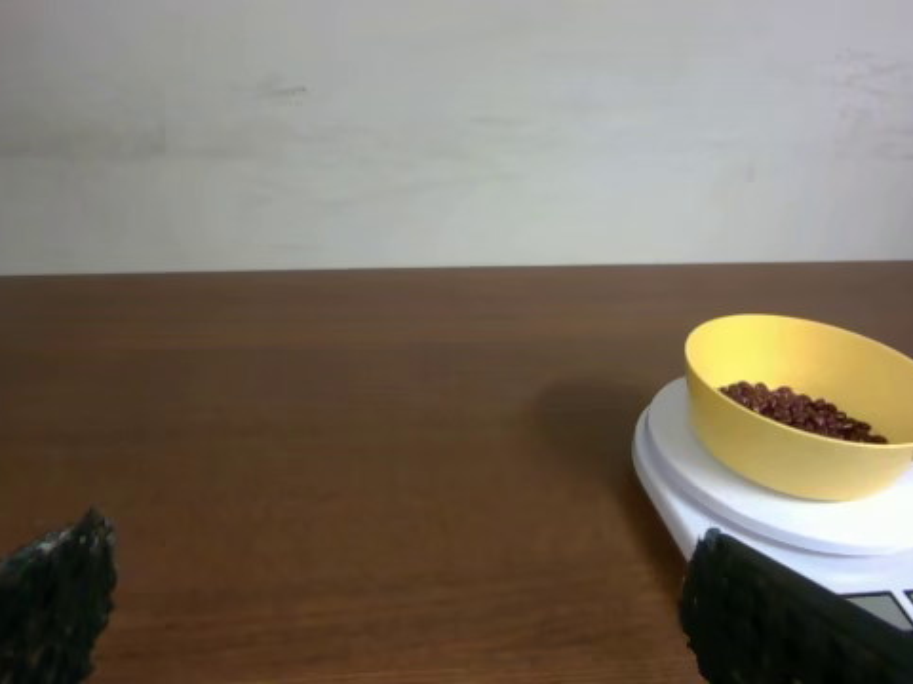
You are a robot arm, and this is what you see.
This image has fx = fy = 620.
The left/right displacement of the round white platform relative to the tool tip is 22.3cm to the right.
The left/right displacement of the bowl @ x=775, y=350 relative to the tool tip is 21.5cm to the right.
The fingertips would draw even with the round white platform after a forward move of 15.0cm.
The forward distance from the fingertips along the approach axis to the bowl is 25.3cm.
